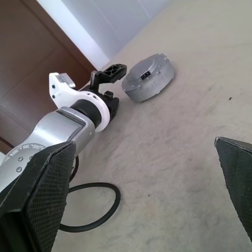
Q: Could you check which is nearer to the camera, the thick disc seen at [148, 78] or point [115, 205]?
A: point [115, 205]
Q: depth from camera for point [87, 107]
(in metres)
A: 0.287
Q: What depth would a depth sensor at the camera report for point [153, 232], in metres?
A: 0.175
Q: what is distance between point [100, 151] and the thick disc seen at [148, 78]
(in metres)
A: 0.137
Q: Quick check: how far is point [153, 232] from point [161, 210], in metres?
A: 0.020
